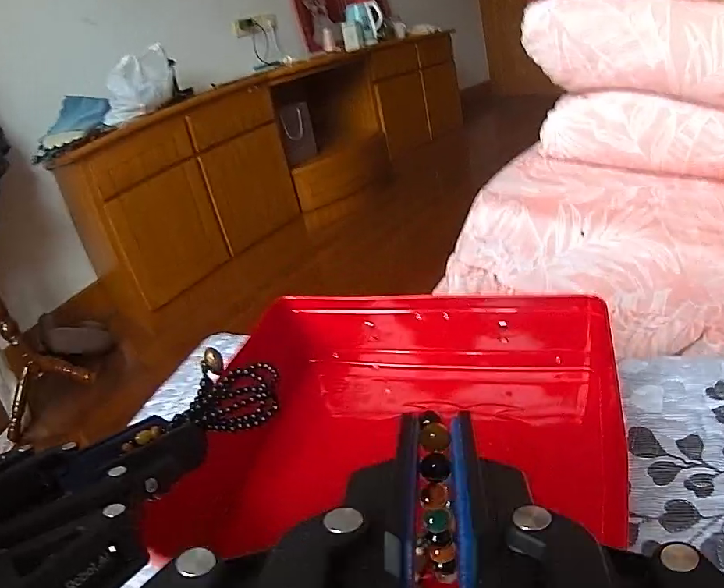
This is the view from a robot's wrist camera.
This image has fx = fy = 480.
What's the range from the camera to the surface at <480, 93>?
373.6 cm.
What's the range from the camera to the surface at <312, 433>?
34.4 cm.
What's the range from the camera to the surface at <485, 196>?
77.0 cm.
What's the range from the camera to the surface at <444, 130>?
267.4 cm.
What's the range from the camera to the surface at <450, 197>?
197.0 cm.
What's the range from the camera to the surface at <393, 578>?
6.7 cm.
